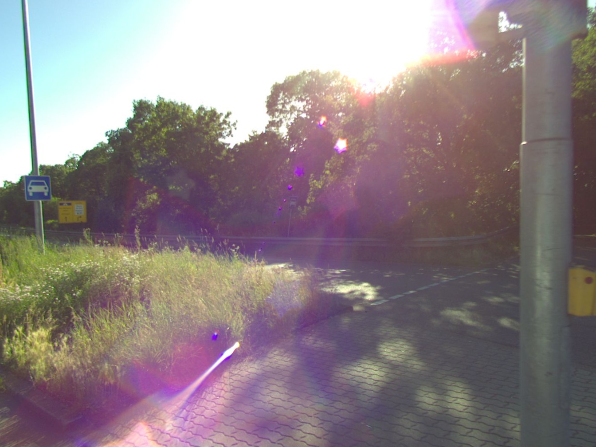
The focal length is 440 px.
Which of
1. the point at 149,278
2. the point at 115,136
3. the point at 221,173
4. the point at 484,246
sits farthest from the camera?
the point at 115,136

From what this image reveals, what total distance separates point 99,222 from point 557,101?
4370 centimetres

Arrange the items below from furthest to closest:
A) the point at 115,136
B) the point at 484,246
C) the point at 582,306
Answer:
the point at 115,136, the point at 484,246, the point at 582,306

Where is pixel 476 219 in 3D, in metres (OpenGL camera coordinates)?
(7.29, 0.14, -18.82)

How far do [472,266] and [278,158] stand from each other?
41.4m

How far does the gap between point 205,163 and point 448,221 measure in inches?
695

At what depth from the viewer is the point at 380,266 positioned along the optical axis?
14.7 meters

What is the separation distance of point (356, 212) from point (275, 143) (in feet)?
126

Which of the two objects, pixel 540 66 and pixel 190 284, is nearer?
pixel 540 66

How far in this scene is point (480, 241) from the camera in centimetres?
1667

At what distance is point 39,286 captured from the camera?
7460 mm

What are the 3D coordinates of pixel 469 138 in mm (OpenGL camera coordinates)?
(7213, 3496, -19331)

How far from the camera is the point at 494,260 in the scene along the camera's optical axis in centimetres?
1555

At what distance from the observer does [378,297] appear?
26.7 ft

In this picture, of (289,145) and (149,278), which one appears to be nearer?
(149,278)

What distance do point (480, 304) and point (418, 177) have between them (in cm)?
1301

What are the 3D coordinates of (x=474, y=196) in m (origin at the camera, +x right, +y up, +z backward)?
(7.02, 1.04, -18.34)

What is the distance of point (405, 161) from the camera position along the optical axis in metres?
19.0

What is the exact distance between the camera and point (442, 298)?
7833 mm

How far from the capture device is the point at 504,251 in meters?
16.6

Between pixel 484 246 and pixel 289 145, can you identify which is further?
pixel 289 145

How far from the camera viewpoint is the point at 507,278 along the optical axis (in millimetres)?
11164

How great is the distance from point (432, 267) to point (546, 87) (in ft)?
43.2
